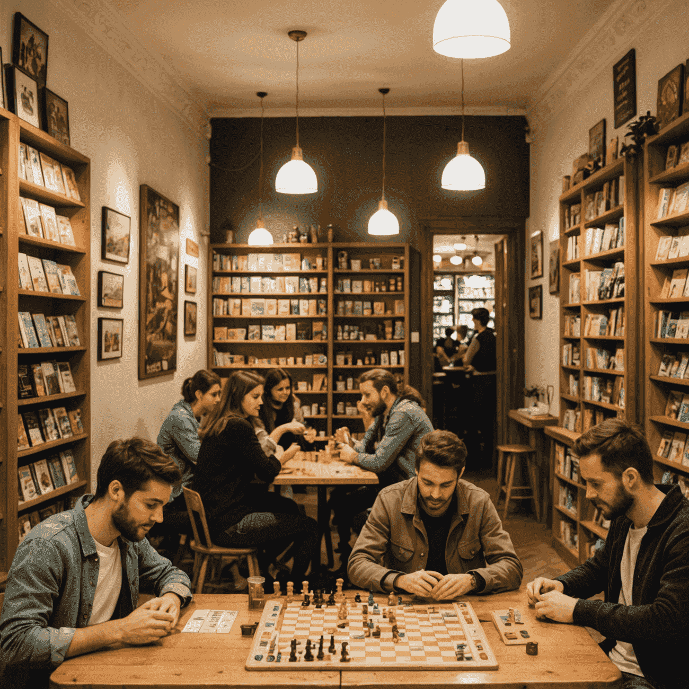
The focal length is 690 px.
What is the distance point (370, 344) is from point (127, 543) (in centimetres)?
572

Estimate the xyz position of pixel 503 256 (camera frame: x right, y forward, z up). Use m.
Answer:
(1.91, 8.28, 1.06)

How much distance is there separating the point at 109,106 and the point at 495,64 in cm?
338

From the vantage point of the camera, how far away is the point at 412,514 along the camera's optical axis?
2738 mm

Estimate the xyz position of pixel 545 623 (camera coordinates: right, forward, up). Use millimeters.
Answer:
(634, 2186, -881)

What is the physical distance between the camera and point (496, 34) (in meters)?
2.68

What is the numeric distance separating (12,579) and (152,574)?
0.57 metres

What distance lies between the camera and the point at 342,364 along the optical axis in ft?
25.5

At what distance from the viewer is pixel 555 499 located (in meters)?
5.95

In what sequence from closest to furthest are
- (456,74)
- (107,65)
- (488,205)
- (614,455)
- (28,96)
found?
(614,455) → (28,96) → (107,65) → (456,74) → (488,205)

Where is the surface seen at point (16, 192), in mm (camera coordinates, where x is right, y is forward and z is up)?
(-1580, 3333, 734)

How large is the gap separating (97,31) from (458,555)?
4343 mm

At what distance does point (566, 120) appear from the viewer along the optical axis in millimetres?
6486

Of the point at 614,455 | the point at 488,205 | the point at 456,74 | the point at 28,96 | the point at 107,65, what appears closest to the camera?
the point at 614,455

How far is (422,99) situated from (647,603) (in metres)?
6.21

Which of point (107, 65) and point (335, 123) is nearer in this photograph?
point (107, 65)

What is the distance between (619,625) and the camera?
2.07 m

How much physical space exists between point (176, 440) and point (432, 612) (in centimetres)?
318

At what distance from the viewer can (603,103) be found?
18.2 feet

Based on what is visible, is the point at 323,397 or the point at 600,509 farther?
the point at 323,397

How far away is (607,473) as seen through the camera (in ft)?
7.47

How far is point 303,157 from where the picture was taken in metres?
7.69

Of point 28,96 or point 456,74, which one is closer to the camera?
point 28,96
